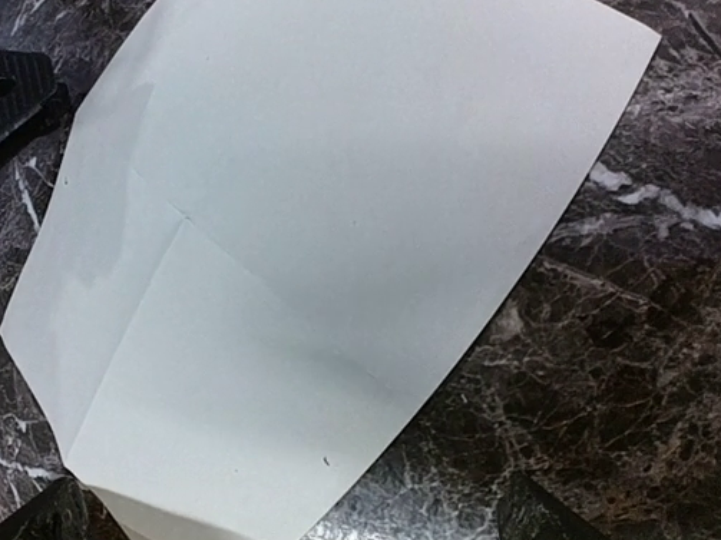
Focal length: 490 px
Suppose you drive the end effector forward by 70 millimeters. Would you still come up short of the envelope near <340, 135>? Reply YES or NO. YES
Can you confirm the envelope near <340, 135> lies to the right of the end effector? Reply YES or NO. YES
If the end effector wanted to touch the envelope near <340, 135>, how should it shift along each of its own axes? 15 millimeters to the right, 59 millimeters up, 89 millimeters forward
